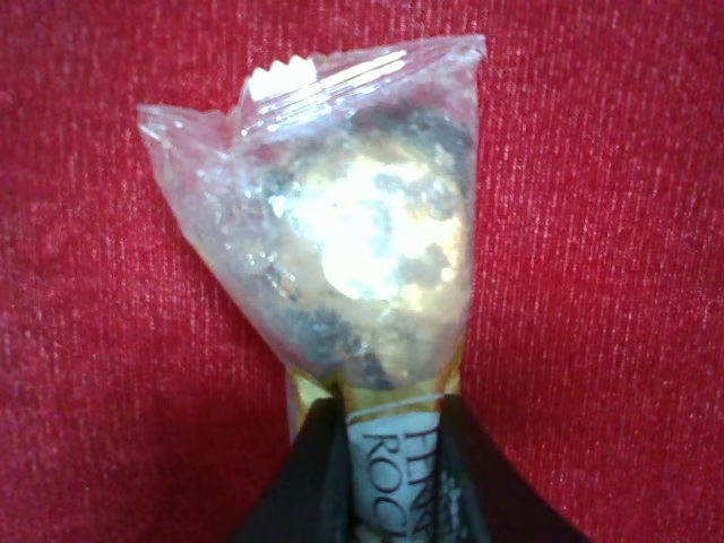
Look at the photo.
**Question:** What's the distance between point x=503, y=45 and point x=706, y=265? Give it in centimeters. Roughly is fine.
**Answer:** 6cm

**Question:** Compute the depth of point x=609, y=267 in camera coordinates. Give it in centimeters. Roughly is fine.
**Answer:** 13cm

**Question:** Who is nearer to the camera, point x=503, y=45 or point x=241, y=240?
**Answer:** point x=241, y=240

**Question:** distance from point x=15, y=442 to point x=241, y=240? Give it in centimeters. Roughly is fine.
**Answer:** 8cm

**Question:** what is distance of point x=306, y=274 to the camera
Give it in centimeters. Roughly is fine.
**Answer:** 10cm

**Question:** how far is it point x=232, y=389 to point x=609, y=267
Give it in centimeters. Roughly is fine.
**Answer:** 8cm

